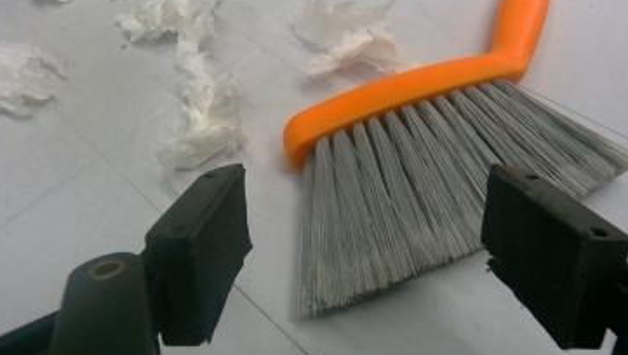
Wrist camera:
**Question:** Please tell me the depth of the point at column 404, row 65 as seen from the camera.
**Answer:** In this image, the depth of the point at column 404, row 65 is roughly 0.19 meters.

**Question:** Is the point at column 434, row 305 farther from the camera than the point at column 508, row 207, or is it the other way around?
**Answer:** Of the point at column 434, row 305 and the point at column 508, row 207, the more distant from the viewpoint is the point at column 434, row 305.

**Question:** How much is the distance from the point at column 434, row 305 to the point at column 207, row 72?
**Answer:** The real-world distance between the point at column 434, row 305 and the point at column 207, row 72 is approximately 0.15 meters.

